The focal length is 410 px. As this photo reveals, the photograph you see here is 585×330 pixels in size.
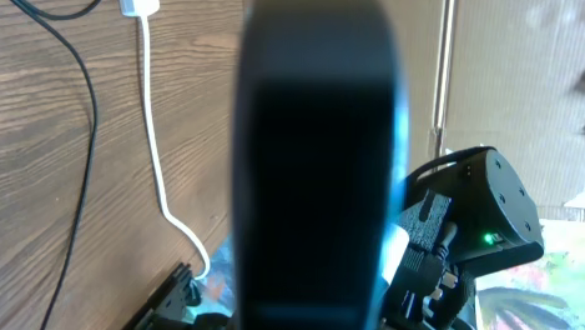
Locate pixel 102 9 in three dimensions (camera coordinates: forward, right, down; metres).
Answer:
(0.490, -0.235, -0.192)

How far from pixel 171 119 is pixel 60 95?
22.9 centimetres

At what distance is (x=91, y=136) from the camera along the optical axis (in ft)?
1.58

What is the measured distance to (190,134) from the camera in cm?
71.6

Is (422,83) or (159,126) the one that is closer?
(159,126)

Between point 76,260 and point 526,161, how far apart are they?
2.922 feet

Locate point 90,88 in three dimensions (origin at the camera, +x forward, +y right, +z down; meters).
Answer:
(0.475, -0.244, -0.093)

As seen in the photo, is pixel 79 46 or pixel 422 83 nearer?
pixel 79 46

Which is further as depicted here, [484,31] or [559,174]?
[559,174]

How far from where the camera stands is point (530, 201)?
0.867 ft

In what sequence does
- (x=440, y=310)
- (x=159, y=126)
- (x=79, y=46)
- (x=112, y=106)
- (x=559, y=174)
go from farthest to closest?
(x=559, y=174) → (x=159, y=126) → (x=112, y=106) → (x=79, y=46) → (x=440, y=310)

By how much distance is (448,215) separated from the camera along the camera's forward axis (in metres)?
0.24

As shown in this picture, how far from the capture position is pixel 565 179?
901 mm

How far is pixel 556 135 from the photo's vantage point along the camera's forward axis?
874 millimetres

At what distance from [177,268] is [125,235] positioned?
16.6 cm

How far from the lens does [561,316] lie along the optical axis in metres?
1.01

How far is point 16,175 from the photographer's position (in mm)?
385

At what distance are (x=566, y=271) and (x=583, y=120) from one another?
362mm

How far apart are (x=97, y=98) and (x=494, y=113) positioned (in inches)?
30.65

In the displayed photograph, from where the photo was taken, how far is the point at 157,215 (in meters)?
0.63

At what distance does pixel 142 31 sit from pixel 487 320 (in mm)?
1052

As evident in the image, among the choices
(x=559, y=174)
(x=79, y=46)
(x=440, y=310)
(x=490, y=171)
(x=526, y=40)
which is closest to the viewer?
(x=490, y=171)

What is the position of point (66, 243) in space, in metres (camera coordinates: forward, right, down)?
(0.451, -0.262, 0.090)
